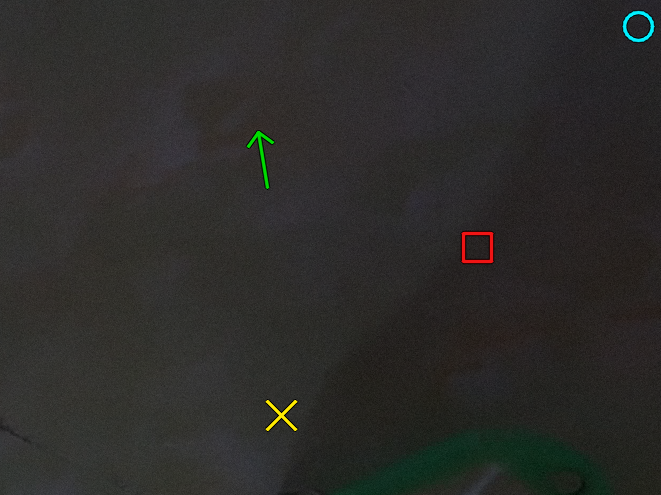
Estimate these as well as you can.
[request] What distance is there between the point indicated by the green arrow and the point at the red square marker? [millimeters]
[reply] 27
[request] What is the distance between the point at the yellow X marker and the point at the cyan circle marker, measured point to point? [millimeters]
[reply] 57
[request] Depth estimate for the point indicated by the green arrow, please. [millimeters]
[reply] 94
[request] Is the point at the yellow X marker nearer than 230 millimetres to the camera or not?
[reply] Yep.
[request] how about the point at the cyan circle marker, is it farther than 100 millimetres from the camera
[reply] Nope.
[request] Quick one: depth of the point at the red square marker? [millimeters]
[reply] 87
